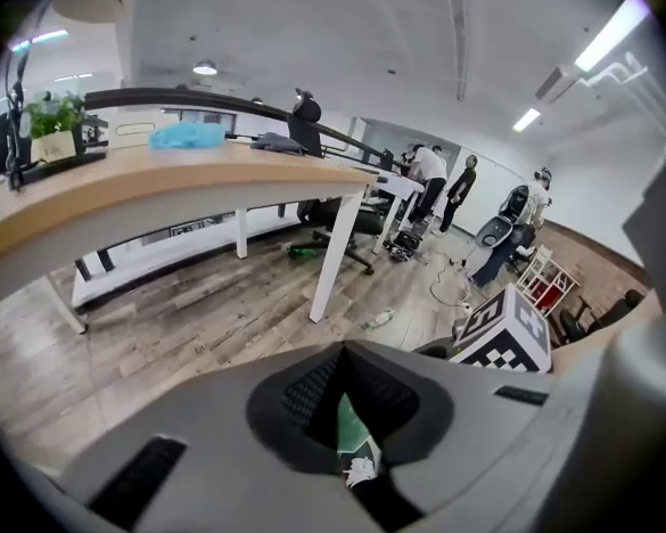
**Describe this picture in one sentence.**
A wide-angle view of an office or lab with a wood-topped desk, a wood-look floor and several people standing at the back, with part of a grey gripper in the foreground.

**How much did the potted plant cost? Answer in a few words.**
Can't tell from the photo.

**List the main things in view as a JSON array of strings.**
["desk", "potted plant", "blue item on the desk", "office chair", "people", "box with black and white patterns", "ceiling lights", "grey gripper"]

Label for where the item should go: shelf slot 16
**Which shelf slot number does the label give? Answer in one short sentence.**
The label gives shelf slot 16.

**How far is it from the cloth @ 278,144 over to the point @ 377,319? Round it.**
about 97 centimetres

